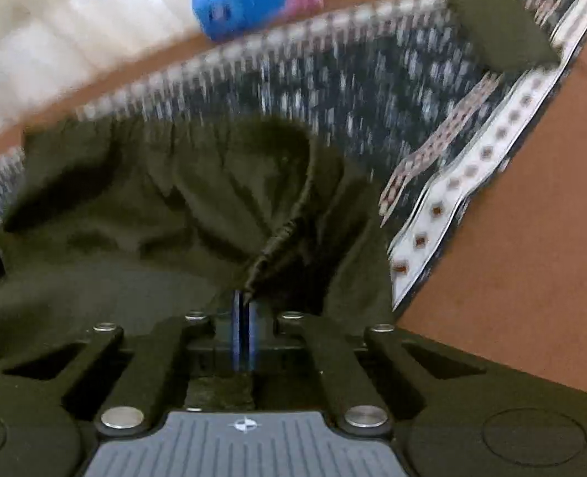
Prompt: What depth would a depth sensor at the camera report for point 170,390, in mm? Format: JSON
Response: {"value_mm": 67}

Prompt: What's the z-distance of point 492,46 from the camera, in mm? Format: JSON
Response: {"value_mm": 279}

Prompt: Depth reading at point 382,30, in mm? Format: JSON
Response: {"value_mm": 328}

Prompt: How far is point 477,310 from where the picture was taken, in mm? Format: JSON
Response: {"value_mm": 204}

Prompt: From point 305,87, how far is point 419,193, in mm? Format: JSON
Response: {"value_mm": 137}

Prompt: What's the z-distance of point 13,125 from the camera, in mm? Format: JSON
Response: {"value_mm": 486}

